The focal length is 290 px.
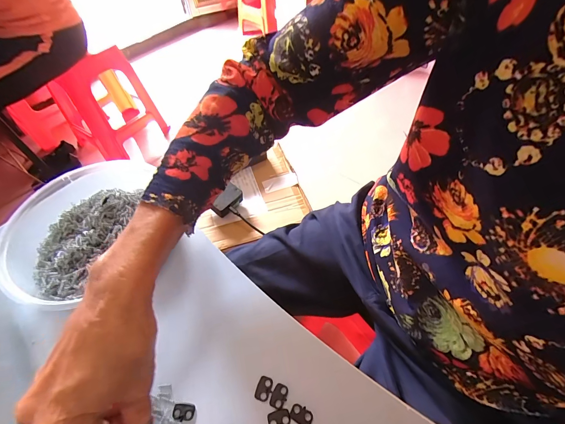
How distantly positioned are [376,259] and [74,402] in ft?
1.110

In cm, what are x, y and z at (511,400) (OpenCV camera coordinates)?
(24.1, 19.8, 30.2)

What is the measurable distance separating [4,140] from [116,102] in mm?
614

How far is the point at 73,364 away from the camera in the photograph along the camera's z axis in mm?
173

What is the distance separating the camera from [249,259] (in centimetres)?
55.0

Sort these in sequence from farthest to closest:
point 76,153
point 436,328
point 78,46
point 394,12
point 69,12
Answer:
point 76,153, point 78,46, point 69,12, point 436,328, point 394,12

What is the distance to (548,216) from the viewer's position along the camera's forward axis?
0.182 metres

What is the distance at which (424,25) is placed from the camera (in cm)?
20.1

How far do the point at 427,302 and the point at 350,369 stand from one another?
137 millimetres

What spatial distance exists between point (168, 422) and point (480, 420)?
0.384 metres

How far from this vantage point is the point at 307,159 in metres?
0.577

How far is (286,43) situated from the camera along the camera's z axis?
0.241 m

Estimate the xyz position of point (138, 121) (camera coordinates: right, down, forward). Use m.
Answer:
(-0.768, -0.482, 1.525)

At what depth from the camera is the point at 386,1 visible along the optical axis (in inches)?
7.62

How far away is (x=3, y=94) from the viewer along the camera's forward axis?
1083 millimetres

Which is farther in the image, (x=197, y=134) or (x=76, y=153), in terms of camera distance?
(x=76, y=153)

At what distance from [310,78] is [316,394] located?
27.1 cm

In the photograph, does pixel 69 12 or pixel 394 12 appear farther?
pixel 69 12

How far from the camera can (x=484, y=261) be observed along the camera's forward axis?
9.34 inches

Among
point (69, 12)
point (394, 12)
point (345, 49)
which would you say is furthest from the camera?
point (69, 12)

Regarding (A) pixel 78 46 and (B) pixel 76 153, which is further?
(B) pixel 76 153

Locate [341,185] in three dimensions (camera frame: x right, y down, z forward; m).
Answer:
(0.127, -0.056, 0.609)

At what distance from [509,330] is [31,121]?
2.136m
